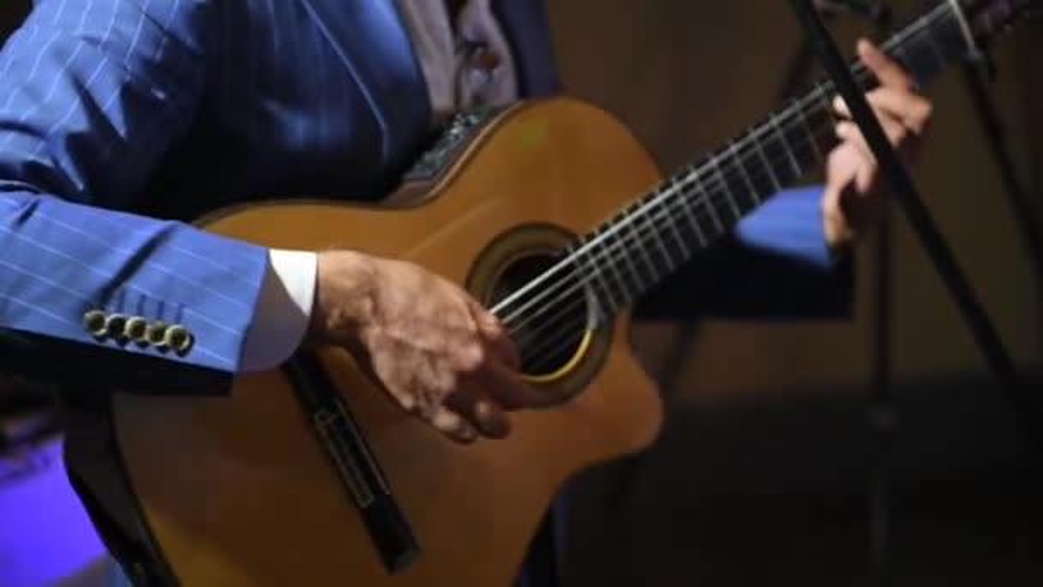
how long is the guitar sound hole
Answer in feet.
0.3ft
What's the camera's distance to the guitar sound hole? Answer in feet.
5.0ft
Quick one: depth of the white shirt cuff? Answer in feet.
4.4ft
